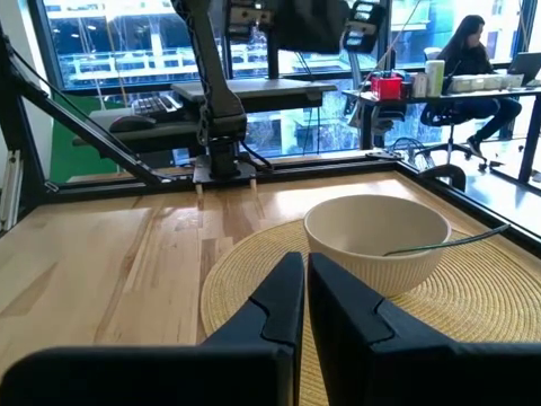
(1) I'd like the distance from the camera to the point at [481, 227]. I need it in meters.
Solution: 0.517 meters
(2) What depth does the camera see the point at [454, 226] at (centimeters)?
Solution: 52.6 centimeters
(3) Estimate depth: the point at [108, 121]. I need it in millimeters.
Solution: 1157 millimeters
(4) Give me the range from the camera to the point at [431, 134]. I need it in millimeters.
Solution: 3370 millimeters
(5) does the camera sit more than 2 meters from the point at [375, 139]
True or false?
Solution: true
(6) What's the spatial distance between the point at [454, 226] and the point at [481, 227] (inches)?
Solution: 1.4 inches
